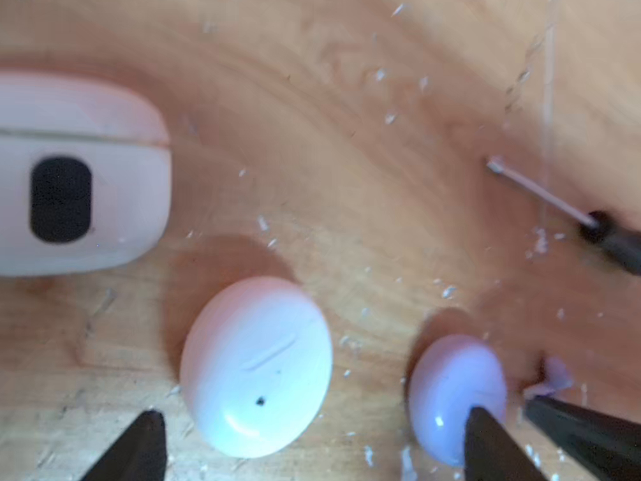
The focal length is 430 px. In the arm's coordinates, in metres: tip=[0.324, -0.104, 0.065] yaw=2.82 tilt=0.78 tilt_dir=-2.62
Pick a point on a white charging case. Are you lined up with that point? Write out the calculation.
White charging case: pixel (43, 159)
Going straight down, the gripper lands at: (240, 387)
Gap right in the picture ≈ -0.051 m
Gap up in the picture ≈ 0.057 m
Picture right, in the arm's axes = (cos(yaw), sin(yaw)) = (cos(2.82), sin(2.82)) = (-0.949, 0.316)
Picture up, in the arm's axes = (-sin(yaw), cos(yaw)) = (-0.316, -0.949)
Move = gap right × picture right + gap up × picture up = -0.051 × (-0.949, 0.316) + 0.057 × (-0.316, -0.949) = (0.030, -0.070) m
New position = tip + move = (0.324, -0.104) + (0.030, -0.070) = (0.354, -0.174) m
Length of the move = √(0.030² + (-0.070)²) = 0.076 m
Lined up (within 0.02 m)? 0.076 ≥ 0.02, so no
